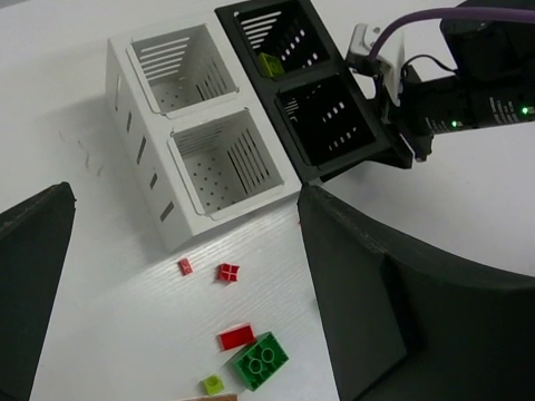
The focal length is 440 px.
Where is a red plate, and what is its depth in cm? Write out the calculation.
Position in the image: (235, 336)
Edges: (218, 343), (252, 332)
Apparent size = √((252 - 218)² + (343 - 332)²) = 36 px
Actual size ≈ 3.5 cm
Depth = focal length × actual size / apparent size = 440 × 3.5 / 36 = 42.8 cm
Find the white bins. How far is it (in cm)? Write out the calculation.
Position in the image: (190, 111)
Edges: (153, 26), (232, 219)
Apparent size = √((232 - 153)² + (219 - 26)²) = 209 px
Actual size ≈ 18.7 cm
Depth = focal length × actual size / apparent size = 440 × 18.7 / 209 = 39.4 cm
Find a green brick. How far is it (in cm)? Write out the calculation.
Position in the image: (261, 361)
Edges: (238, 378), (279, 344)
Apparent size = √((279 - 238)² + (378 - 344)²) = 53 px
Actual size ≈ 5.3 cm
Depth = focal length × actual size / apparent size = 440 × 5.3 / 53 = 44.0 cm
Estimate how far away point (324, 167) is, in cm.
38.8
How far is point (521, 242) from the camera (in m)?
0.570
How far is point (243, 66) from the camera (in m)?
0.413
